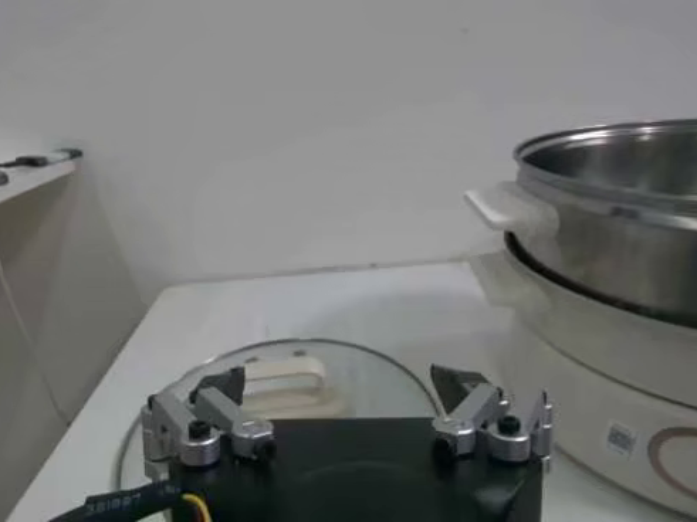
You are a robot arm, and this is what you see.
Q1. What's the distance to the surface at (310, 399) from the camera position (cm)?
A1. 40.3cm

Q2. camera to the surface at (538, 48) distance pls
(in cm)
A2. 63.1cm

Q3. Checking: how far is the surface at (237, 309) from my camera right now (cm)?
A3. 63.6cm

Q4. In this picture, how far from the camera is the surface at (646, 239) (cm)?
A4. 27.0cm

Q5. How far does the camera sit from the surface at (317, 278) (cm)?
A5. 71.5cm

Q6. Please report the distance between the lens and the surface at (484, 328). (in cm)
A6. 56.0cm

